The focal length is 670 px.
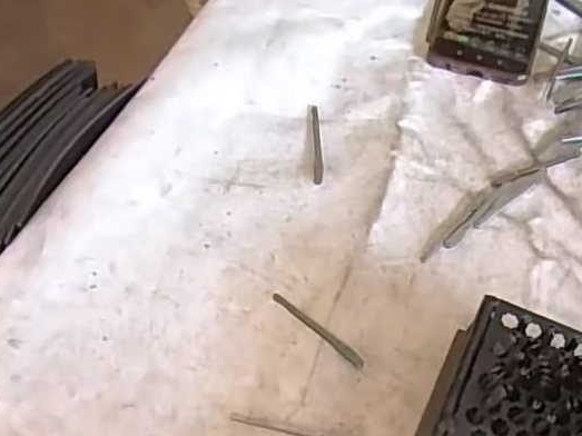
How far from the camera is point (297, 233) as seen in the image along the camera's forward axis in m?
0.42

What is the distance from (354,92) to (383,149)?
0.189 ft

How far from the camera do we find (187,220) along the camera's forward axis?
1.421 ft

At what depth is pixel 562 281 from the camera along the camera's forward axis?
40.2cm

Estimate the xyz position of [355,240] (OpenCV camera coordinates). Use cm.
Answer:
(4.0, 1.4, 41.5)

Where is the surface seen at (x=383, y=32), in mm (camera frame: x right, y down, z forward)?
(72, -144, 517)

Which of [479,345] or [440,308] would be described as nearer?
[479,345]

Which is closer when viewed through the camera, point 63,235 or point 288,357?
point 288,357

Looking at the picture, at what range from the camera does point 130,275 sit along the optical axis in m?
0.41

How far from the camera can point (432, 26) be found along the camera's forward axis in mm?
521

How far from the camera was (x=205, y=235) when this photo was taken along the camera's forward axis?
42.8 cm

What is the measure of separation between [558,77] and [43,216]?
0.37 metres

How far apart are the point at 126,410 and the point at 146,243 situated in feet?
0.34

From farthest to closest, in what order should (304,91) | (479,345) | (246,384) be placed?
1. (304,91)
2. (246,384)
3. (479,345)

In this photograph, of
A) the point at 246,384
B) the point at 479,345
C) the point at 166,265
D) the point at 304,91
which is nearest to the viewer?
the point at 479,345

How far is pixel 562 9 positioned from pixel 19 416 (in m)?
0.48

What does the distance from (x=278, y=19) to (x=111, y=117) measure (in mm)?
151

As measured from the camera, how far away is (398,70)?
0.49 metres

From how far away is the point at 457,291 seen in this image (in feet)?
1.31

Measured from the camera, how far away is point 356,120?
0.47 m

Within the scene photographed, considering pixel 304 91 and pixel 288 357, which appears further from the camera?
pixel 304 91

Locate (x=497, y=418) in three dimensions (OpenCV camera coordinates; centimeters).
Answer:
(9.3, 9.0, 29.6)

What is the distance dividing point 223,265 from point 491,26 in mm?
278
